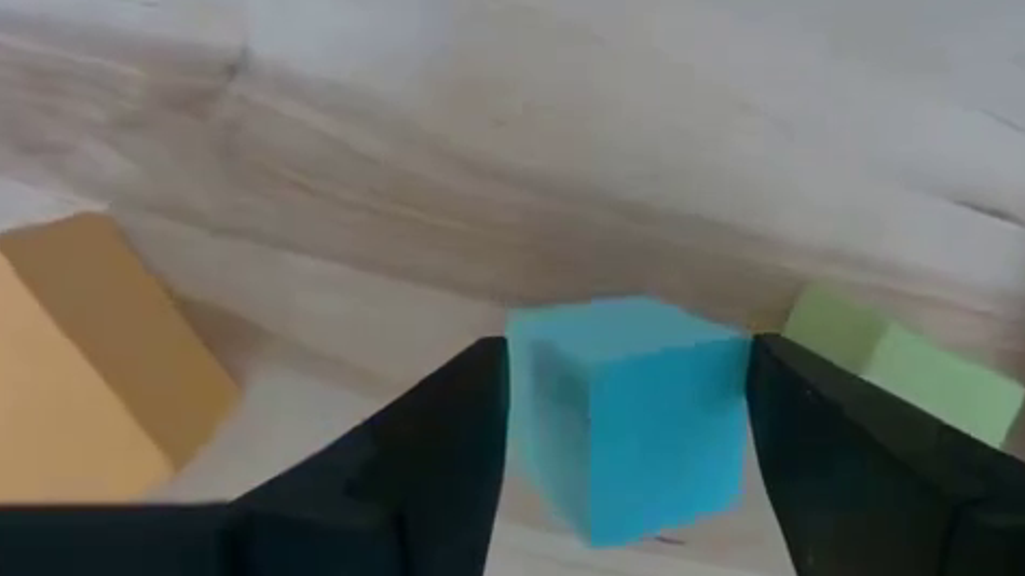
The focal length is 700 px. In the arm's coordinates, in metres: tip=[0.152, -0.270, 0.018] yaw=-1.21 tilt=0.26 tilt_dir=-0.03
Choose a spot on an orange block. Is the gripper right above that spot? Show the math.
Orange block: at (104, 391)
Spot straight below the gripper: (635, 367)
Error right in the picture ≈ -0.077 m
Error up in the picture ≈ -0.001 m
Picture right, in the arm's axes = (cos(yaw), sin(yaw)) = (cos(-1.21), sin(-1.21)) = (0.353, -0.936)
Picture up, in the arm's axes = (-sin(yaw), cos(yaw)) = (0.936, 0.353)
Move = error right × picture right + error up × picture up = -0.077 × (0.353, -0.936) + (-0.001) × (0.936, 0.353) = (-0.028, 0.072) m
New position = tip + move = (0.152, -0.270) + (-0.028, 0.072) = (0.124, -0.198) m
Distance to move = √((-0.028)² + 0.072²) = 0.077 m
Lined up (within 0.02 m)? 0.077 ≥ 0.02, so no
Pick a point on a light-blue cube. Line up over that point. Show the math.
Light-blue cube: at (626, 369)
Spot straight below the gripper: (635, 367)
Error right in the picture ≈ -0.003 m
Error up in the picture ≈ 0.002 m
Picture right, in the arm's axes = (cos(yaw), sin(yaw)) = (cos(-1.21), sin(-1.21)) = (0.353, -0.936)
Picture up, in the arm's axes = (-sin(yaw), cos(yaw)) = (0.936, 0.353)
Move = error right × picture right + error up × picture up = -0.003 × (0.353, -0.936) + 0.002 × (0.936, 0.353) = (0.001, 0.004) m
New position = tip + move = (0.152, -0.270) + (0.001, 0.004) = (0.153, -0.266) m
Distance to move = √(0.001² + 0.004²) = 0.004 m
Lined up before moving (within 0.02 m)? 0.004 < 0.02, so yes
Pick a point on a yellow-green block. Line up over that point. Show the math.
Yellow-green block: at (941, 382)
Spot straight below the gripper: (635, 367)
Error right in the picture ≈ 0.050 m
Error up in the picture ≈ -0.003 m
Picture right, in the arm's axes = (cos(yaw), sin(yaw)) = (cos(-1.21), sin(-1.21)) = (0.353, -0.936)
Picture up, in the arm's axes = (-sin(yaw), cos(yaw)) = (0.936, 0.353)
Move = error right × picture right + error up × picture up = 0.050 × (0.353, -0.936) + (-0.003) × (0.936, 0.353) = (0.015, -0.048) m
New position = tip + move = (0.152, -0.270) + (0.015, -0.048) = (0.167, -0.318) m
Distance to move = √(0.015² + (-0.048)²) = 0.050 m
Lined up before moving (within 0.02 m)? 0.050 ≥ 0.02, so no
